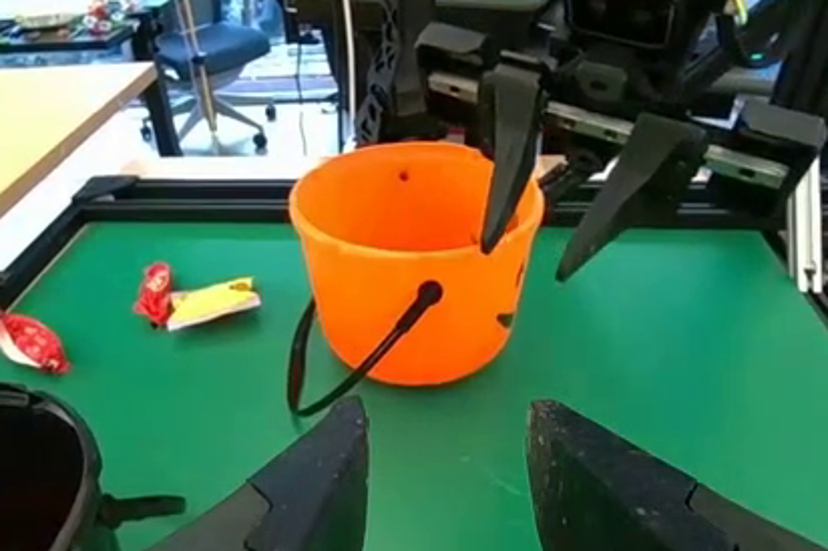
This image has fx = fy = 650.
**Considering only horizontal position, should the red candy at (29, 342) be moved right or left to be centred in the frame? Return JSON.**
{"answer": "right"}

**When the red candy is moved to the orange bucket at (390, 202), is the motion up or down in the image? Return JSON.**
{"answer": "up"}

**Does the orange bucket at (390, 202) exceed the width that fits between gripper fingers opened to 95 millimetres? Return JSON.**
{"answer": true}

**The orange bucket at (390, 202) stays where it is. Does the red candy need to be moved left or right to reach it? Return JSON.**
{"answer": "right"}

